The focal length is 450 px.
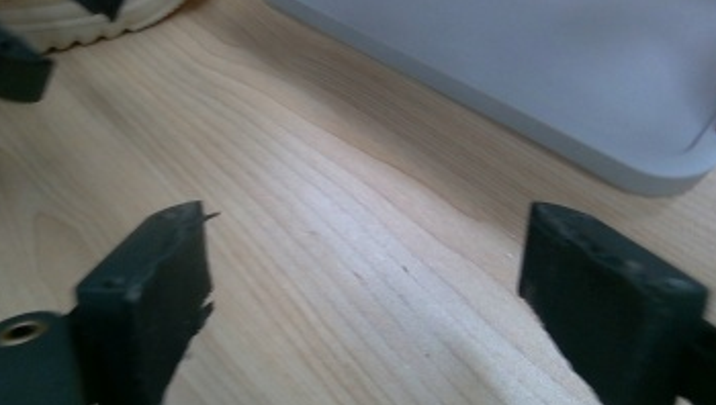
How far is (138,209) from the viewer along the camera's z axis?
19.1 centimetres

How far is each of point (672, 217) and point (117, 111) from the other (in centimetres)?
24.9

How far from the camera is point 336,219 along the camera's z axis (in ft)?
0.584

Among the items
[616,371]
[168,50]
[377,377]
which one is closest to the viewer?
[616,371]

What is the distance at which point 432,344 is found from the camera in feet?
0.495

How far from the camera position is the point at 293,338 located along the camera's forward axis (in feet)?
0.512

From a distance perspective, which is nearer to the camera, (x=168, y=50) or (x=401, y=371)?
(x=401, y=371)

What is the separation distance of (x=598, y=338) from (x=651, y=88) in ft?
0.483

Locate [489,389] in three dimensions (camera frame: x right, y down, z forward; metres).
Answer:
(0.041, 0.059, 0.143)

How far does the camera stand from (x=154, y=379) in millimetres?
67

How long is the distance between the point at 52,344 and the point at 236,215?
0.417 ft

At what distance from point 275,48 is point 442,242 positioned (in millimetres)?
139

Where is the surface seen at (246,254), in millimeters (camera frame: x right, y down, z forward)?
(-44, 21, 174)

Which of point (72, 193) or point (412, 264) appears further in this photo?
point (72, 193)

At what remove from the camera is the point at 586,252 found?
3.03 inches

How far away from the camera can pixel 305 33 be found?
237mm

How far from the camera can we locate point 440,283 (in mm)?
161

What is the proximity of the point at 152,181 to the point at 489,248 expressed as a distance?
0.148 meters

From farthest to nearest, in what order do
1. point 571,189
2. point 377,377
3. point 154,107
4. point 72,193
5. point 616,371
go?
1. point 154,107
2. point 72,193
3. point 571,189
4. point 377,377
5. point 616,371

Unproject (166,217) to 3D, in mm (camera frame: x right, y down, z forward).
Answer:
(-38, 3, 86)

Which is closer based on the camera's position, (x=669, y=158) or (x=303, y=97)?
(x=669, y=158)

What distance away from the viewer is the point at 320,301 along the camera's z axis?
0.162m

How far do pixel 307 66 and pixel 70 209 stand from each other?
0.132m
